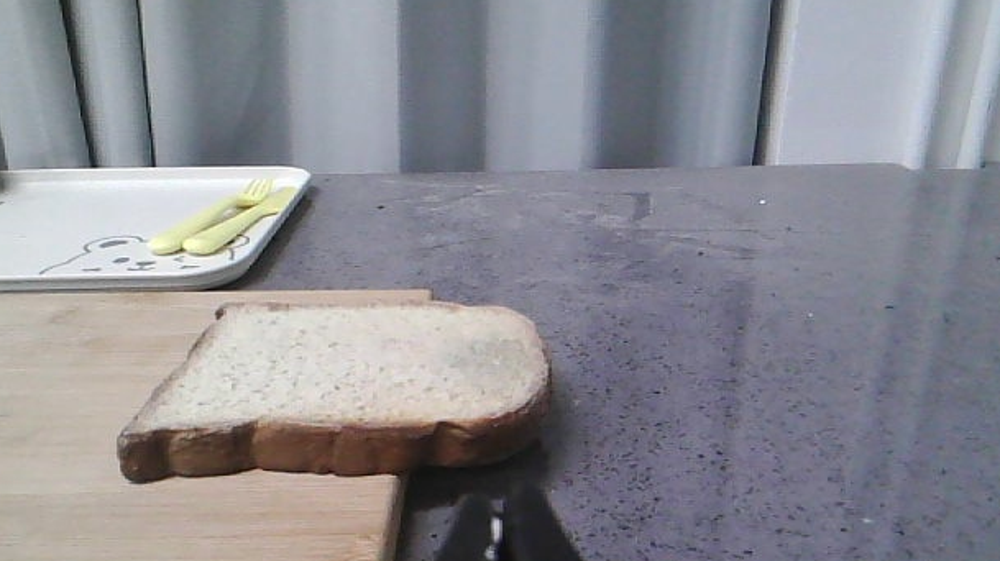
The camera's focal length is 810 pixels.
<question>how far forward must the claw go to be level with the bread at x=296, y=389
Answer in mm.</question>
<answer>160</answer>
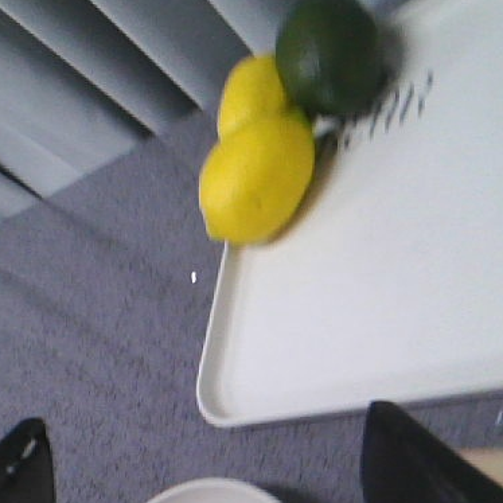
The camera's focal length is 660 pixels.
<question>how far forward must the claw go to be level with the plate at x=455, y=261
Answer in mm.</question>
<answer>204</answer>
